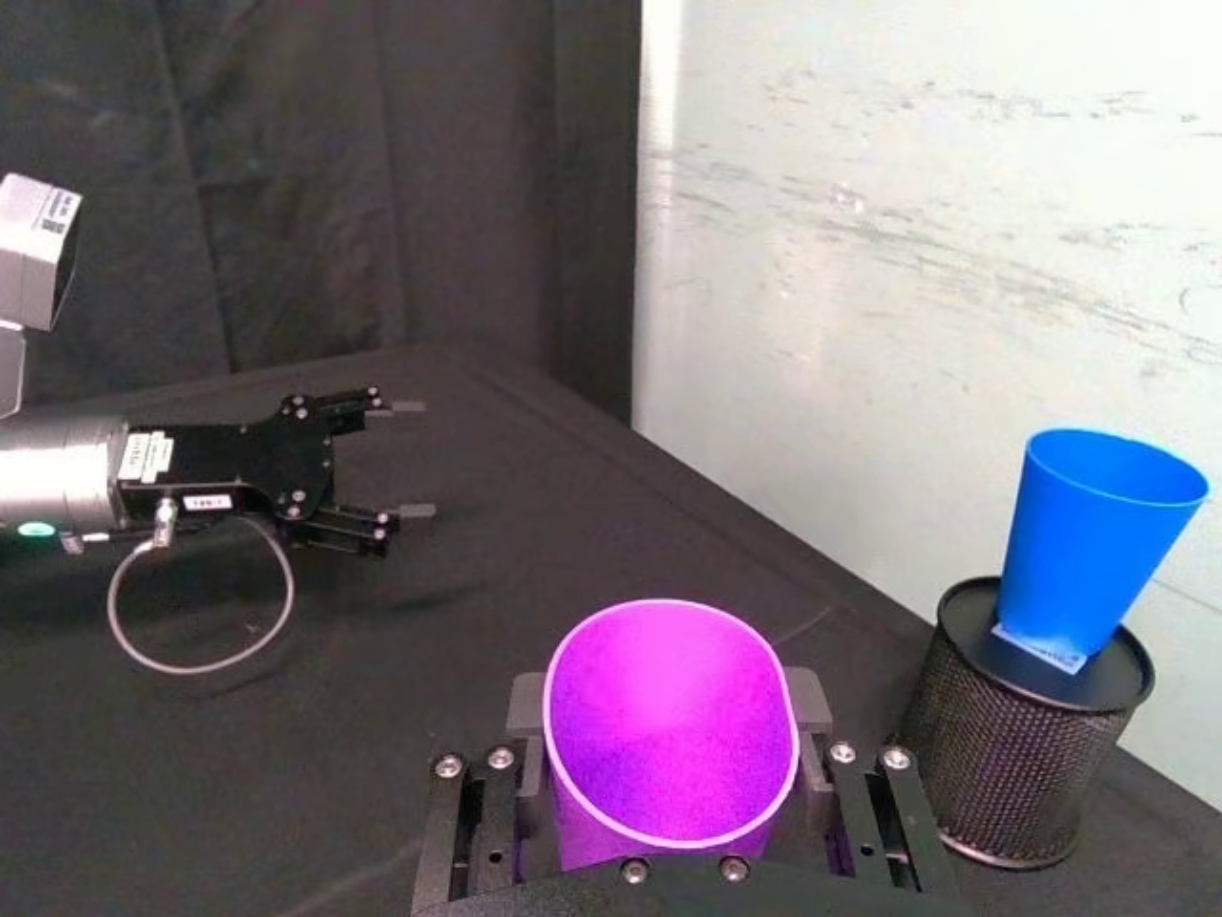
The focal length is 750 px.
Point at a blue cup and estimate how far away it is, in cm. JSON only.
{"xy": [1104, 505], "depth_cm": 27.3}
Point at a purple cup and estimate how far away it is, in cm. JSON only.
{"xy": [669, 711], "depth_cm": 17.3}
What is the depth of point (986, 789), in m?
0.32
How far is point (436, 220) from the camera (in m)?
0.84
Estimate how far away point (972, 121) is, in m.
0.64
